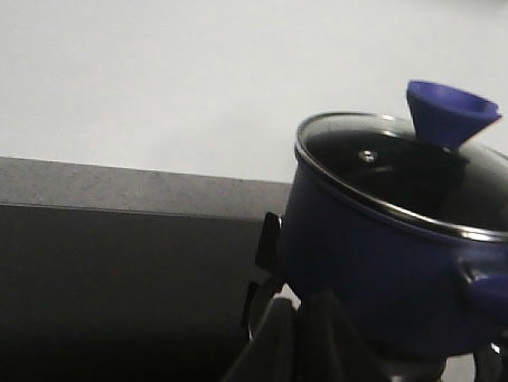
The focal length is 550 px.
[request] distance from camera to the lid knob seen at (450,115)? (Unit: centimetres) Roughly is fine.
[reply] I'd estimate 30 centimetres.
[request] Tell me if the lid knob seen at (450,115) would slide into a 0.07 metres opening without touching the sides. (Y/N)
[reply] Y
